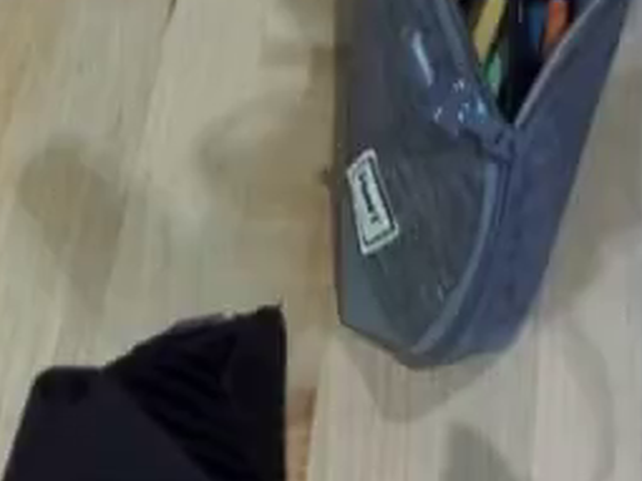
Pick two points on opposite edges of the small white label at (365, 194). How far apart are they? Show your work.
Real span ~ 3.6 cm
Opposite edges: (355, 161), (382, 245)
Apparent span = sqrt((382 - 355)**2 + (245 - 161)**2) = 88 px
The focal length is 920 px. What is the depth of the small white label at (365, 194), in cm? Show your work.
Distance = focal length * real span / apparent span = 920 * 3.6 / 88 = 37.6 cm
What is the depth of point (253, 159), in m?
0.403
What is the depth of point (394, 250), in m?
0.349
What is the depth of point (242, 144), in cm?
40.5
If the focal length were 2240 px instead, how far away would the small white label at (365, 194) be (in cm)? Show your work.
Distance = focal length * real span / apparent span = 2240 * 3.6 / 88 = 91.6 cm
